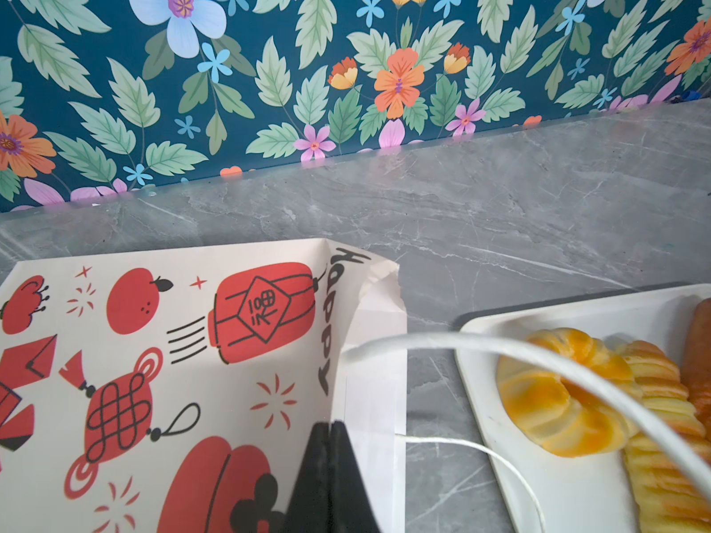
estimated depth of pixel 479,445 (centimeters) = 24.4
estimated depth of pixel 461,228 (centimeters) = 37.9
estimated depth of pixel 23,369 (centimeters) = 22.8
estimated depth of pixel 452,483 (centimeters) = 23.4
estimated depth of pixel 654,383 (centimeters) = 25.5
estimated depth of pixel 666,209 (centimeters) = 41.1
